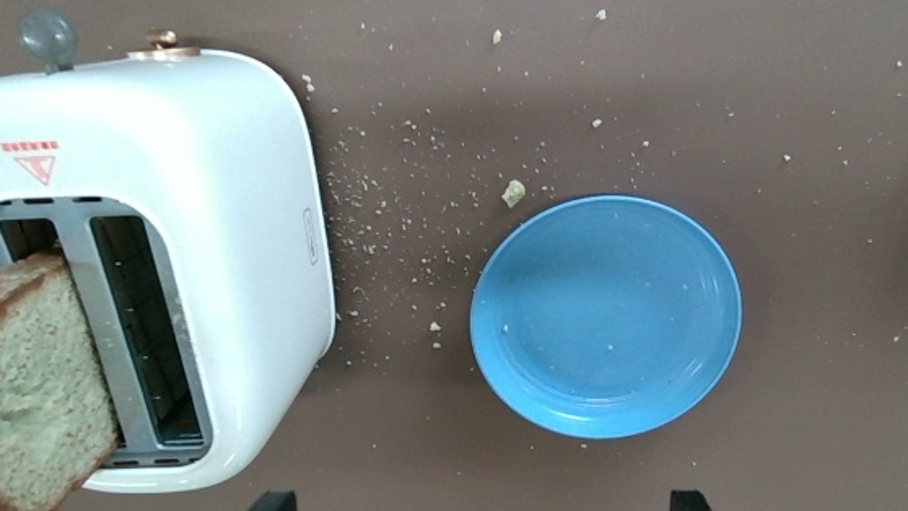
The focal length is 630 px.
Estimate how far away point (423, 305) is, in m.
0.477
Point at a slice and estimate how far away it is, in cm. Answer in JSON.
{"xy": [48, 389], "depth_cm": 28.8}
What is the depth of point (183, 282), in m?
0.293
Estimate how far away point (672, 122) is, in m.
0.428
